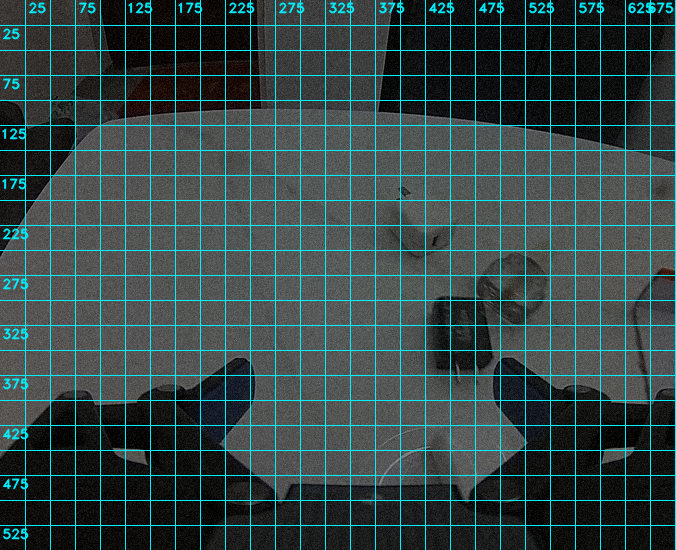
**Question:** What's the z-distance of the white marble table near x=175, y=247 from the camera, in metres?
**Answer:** It's about 0.323 m away.

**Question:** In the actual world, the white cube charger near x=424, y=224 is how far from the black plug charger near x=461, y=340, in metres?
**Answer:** Just about 0.094 m.

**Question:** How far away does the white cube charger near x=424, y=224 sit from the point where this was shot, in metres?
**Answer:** That's 0.310 m.

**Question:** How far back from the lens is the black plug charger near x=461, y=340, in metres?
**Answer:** Approximately 0.258 m.

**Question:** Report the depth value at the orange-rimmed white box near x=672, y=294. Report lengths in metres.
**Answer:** Close to 0.278 m.

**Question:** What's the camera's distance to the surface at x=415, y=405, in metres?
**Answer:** Around 0.254 m.

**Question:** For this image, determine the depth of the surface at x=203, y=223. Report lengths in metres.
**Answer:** Its depth is about 0.340 m.

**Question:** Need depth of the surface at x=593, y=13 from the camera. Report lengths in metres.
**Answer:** Around 0.905 m.

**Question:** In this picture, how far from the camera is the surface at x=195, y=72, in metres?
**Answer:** About 1.920 m from the camera.

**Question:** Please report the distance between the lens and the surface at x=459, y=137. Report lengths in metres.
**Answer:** Roughly 0.431 m from the viewpoint.

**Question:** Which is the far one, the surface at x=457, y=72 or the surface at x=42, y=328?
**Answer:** The surface at x=457, y=72 is farther.

